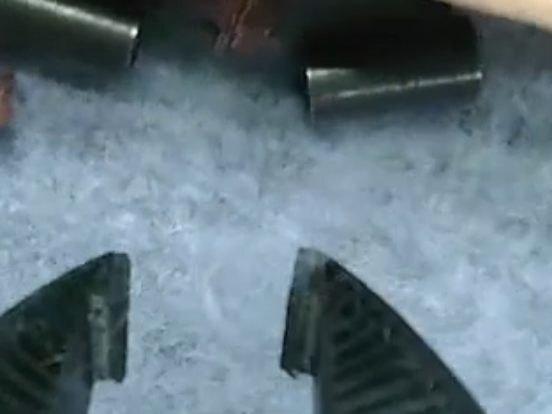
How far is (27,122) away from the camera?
16.8 centimetres

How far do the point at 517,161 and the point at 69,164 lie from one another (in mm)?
97

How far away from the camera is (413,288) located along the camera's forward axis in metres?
0.186

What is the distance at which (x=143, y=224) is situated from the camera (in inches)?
6.95

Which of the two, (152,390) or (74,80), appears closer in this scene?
(74,80)

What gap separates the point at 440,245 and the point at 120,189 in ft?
0.235

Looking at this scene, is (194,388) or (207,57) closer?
(207,57)

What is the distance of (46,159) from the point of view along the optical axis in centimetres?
17.0

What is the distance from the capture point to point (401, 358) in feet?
0.368

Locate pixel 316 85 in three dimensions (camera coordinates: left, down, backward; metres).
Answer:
(-0.008, -0.024, -0.155)

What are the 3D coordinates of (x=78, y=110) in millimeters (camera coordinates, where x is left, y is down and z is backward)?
(43, -21, -168)

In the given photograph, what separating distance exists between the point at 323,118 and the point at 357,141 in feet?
0.054

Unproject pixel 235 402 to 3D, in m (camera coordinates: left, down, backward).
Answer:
(0.010, 0.045, -0.192)

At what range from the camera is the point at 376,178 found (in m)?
0.177

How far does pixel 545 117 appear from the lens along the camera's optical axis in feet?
0.577

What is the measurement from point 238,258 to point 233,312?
0.52 inches

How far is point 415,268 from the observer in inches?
7.25

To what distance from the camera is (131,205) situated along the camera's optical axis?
0.175 meters

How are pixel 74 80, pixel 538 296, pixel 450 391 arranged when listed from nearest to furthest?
pixel 450 391
pixel 74 80
pixel 538 296

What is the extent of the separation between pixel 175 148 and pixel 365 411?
0.288 ft

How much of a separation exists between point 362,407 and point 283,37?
90mm

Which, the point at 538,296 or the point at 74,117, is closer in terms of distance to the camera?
the point at 74,117

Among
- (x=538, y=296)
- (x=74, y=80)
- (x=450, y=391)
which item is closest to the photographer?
(x=450, y=391)
